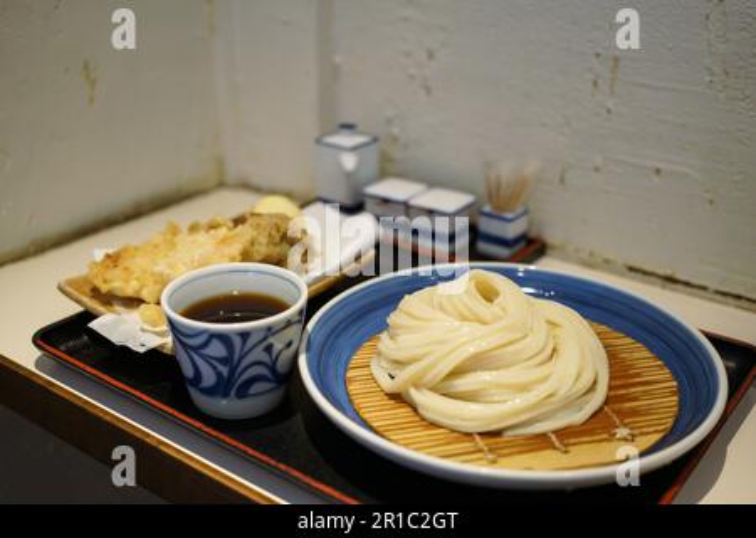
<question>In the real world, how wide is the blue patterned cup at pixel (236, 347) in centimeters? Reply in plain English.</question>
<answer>Around 7.7 cm, I'd say.</answer>
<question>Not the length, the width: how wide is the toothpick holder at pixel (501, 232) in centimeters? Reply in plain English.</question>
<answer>It measures about 4.6 cm.</answer>
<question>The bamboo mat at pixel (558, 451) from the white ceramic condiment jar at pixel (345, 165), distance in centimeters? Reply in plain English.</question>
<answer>40.4 cm</answer>
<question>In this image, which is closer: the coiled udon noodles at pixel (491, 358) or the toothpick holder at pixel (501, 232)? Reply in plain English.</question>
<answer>The coiled udon noodles sits closer.</answer>
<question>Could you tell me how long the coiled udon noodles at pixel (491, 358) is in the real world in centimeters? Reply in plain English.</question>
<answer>Looks like 14.5 cm.</answer>
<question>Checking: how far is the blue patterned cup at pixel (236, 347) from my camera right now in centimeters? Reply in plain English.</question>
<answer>The depth is 69.2 cm.</answer>
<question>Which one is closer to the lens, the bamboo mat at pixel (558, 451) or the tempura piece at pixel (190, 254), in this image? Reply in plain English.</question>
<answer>Closer: the bamboo mat</answer>
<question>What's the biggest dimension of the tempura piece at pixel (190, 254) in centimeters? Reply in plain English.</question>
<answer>Probably 15.0 cm.</answer>
